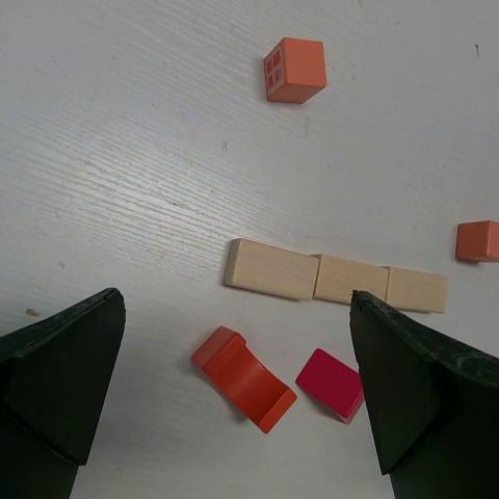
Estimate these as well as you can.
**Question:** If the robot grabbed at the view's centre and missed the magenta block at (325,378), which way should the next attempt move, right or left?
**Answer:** right

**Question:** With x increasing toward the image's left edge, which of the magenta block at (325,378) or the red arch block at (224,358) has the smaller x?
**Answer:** the magenta block

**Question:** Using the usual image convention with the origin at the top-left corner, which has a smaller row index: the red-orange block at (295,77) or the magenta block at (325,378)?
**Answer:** the red-orange block

